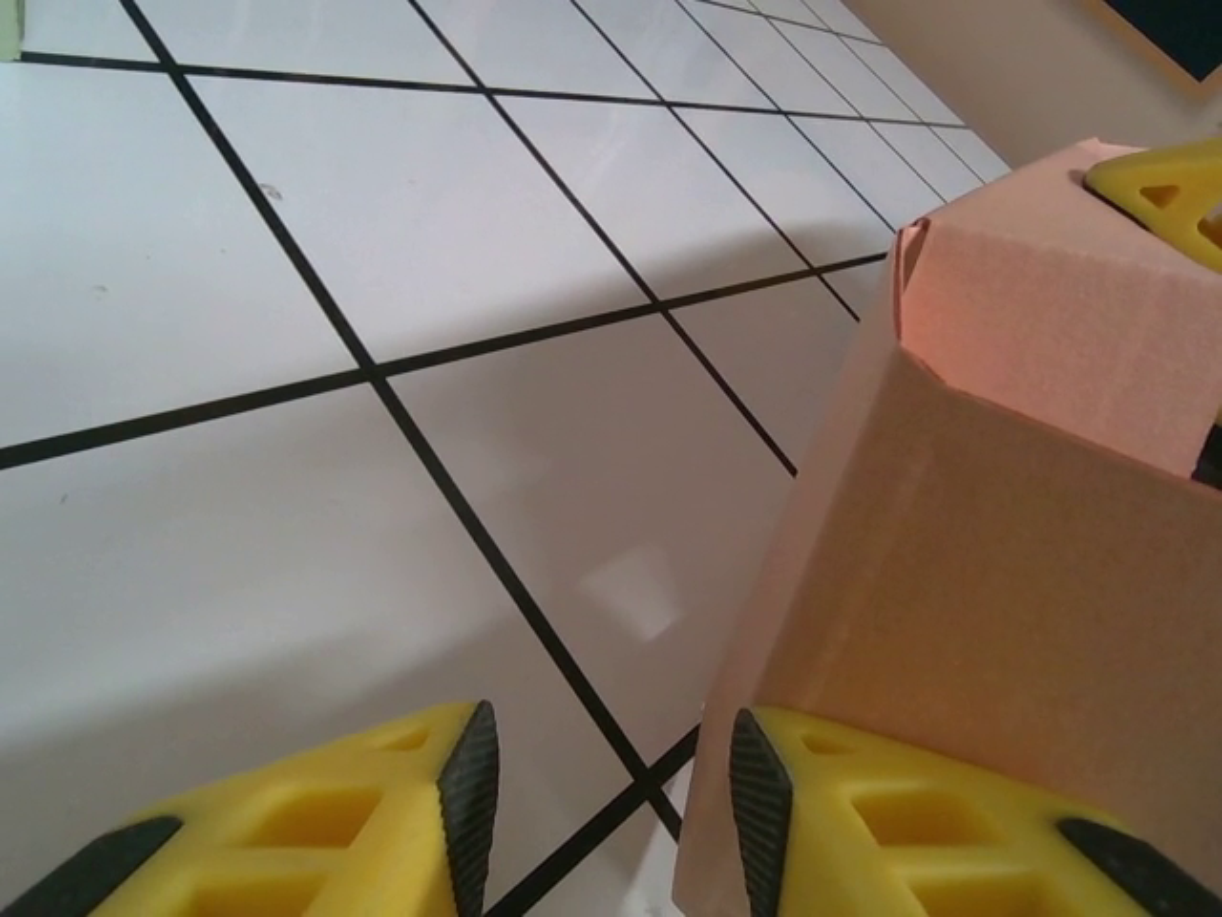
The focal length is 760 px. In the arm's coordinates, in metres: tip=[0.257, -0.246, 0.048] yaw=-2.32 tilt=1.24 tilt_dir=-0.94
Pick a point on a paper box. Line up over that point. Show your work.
Paper box: pixel (990, 583)
Spot straight below the gripper: (492, 825)
Gap right in the image ≈ 0.015 m
Gap up in the image ≈ 0.002 m
Image right, in the arm's axes = (cos(yaw), sin(yaw)) = (cos(-2.32), sin(-2.32)) = (-0.681, -0.732)
Image up, in the arm's axes = (-sin(yaw), cos(yaw)) = (0.732, -0.681)
Move = gap right * image right + gap up * image up = 0.015 * (-0.681, -0.732) + 0.002 * (0.732, -0.681) = (-0.009, -0.012) m
Target = tip + move = (0.257, -0.246) + (-0.009, -0.012) = (0.248, -0.258) m
Length of the move = sqrt((-0.009)^2 + (-0.012)^2) = 0.015 m
Lined up already (within 0.02 m)? 0.015 < 0.02, so yes
